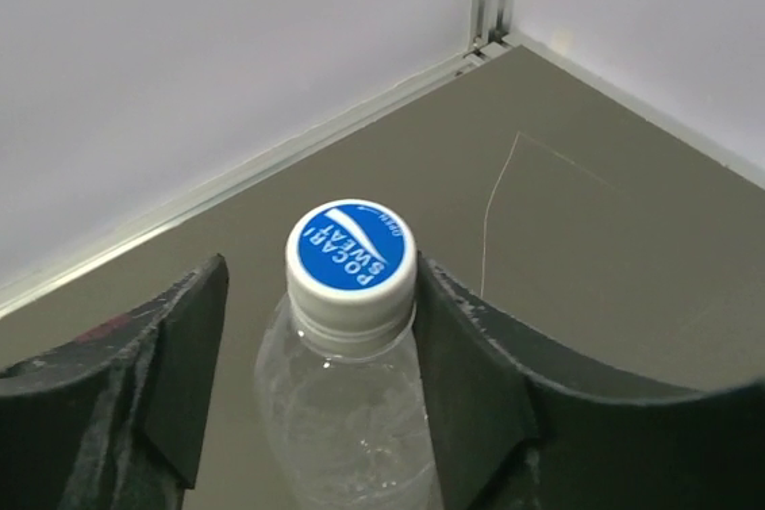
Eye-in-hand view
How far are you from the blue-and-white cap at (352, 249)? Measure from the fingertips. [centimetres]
2.4
